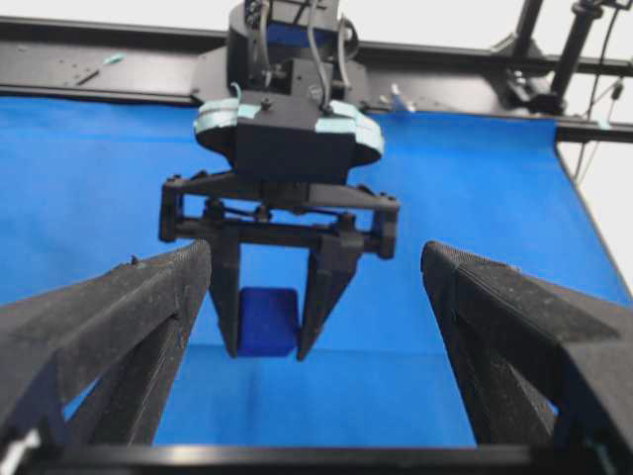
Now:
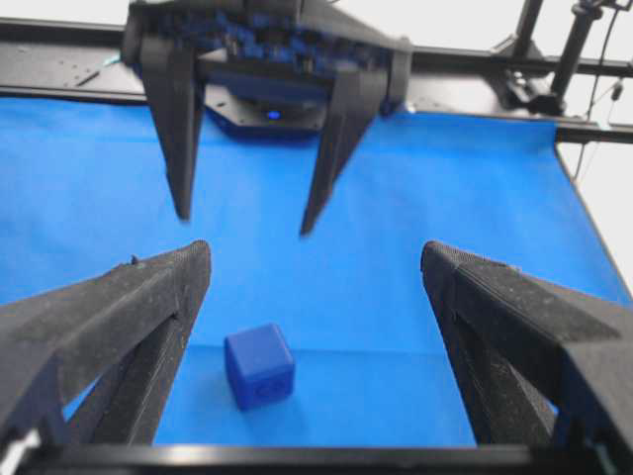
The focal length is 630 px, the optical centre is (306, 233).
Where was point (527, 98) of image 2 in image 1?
[527, 97]
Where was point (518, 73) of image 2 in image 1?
[518, 72]
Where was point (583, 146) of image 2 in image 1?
[583, 146]
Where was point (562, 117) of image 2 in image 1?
[562, 116]
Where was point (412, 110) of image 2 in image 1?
[412, 109]
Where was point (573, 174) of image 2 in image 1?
[573, 174]
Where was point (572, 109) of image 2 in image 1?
[572, 108]
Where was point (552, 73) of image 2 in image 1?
[552, 72]
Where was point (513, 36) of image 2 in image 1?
[513, 35]
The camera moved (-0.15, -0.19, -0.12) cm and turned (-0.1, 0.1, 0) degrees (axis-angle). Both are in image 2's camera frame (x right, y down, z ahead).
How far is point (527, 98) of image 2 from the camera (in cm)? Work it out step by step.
Match in image 1: (527, 97)
Lens distortion: small
Without the rotation = (527, 97) rotated by (0.1, -0.1, 0) degrees = (526, 96)
Parallax in y = 96 - 98 = -2 px, too small to triangulate
Depth ≈ 78.9 cm
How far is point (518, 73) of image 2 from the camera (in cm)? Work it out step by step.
Match in image 1: (518, 72)
Lens distortion: small
Without the rotation = (518, 72) rotated by (0.1, -0.1, 0) degrees = (517, 71)
Parallax in y = 71 - 73 = -2 px, too small to triangulate
Depth ≈ 84.1 cm
